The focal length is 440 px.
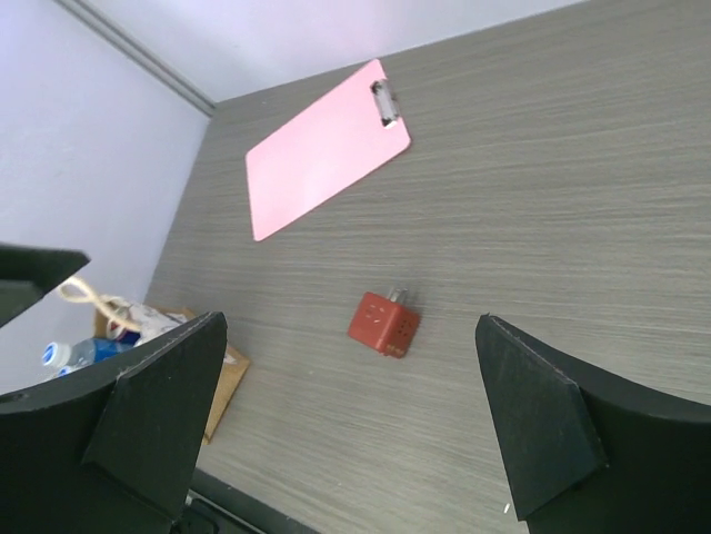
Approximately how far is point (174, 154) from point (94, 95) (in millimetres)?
179

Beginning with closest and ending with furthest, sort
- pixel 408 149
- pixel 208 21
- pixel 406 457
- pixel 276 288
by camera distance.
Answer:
pixel 406 457
pixel 408 149
pixel 276 288
pixel 208 21

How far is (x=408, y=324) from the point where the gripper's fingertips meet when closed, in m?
0.362

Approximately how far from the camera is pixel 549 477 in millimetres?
93

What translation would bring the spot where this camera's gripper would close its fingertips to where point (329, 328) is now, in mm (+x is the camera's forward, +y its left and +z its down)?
(446, 35, 67)

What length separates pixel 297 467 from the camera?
0.550 m

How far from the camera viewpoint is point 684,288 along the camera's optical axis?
0.391 metres

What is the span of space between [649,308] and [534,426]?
37.8 cm

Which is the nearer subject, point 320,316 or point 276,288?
point 320,316

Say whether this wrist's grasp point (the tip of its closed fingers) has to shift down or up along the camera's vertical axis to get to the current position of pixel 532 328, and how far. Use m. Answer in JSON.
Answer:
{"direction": "down", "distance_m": 0.047}

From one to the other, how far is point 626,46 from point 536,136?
0.457 ft

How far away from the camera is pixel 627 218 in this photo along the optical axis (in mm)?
437

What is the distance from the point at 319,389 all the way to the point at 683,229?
1.447ft

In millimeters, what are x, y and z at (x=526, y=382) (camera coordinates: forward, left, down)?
(106, -41, 28)

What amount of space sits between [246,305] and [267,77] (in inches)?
18.41

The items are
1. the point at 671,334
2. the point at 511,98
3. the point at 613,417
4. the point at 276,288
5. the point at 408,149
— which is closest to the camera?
the point at 613,417

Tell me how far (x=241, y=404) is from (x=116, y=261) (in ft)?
1.394

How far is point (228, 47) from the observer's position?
0.803m

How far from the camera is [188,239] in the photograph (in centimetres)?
85.9

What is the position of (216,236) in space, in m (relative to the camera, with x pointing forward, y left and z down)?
(0.812, 0.264, -0.056)

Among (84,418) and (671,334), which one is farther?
(671,334)

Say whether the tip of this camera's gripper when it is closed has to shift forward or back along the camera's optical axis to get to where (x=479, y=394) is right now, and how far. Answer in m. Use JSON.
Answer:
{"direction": "forward", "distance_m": 0.310}

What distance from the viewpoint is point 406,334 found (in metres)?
0.505

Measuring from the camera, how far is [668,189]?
1.397 feet

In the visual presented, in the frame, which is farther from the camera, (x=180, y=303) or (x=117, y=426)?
(x=180, y=303)

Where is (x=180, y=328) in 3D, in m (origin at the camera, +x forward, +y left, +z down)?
(0.119, 0.049, 0.017)

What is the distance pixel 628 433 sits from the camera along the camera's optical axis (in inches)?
2.61
